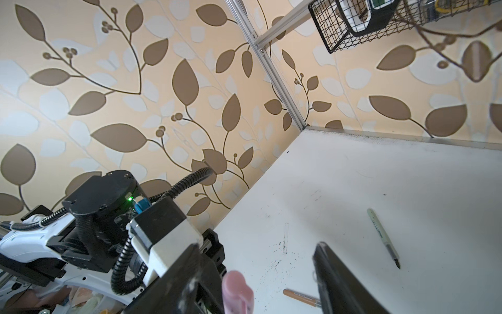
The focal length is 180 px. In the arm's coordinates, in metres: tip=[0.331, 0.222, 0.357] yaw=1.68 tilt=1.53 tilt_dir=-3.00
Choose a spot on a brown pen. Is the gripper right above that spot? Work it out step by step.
Brown pen: pixel (297, 294)
Where the gripper would land: below the image
Gap right in the image ≈ -0.131 m
Gap up in the image ≈ 0.138 m
Image right, in the arm's axes = (cos(yaw), sin(yaw)) = (cos(1.68), sin(1.68)) = (-0.109, 0.994)
Image up, in the arm's axes = (-sin(yaw), cos(yaw)) = (-0.994, -0.109)
Move = gap right × image right + gap up × image up = -0.131 × (-0.109, 0.994) + 0.138 × (-0.994, -0.109) = (-0.123, -0.145) m
Goal = tip + move = (0.331, 0.222) + (-0.123, -0.145) = (0.208, 0.077) m
Length of the move = √((-0.123)² + (-0.145)²) = 0.190 m
Lined up (within 0.02 m)? 0.190 ≥ 0.02, so no
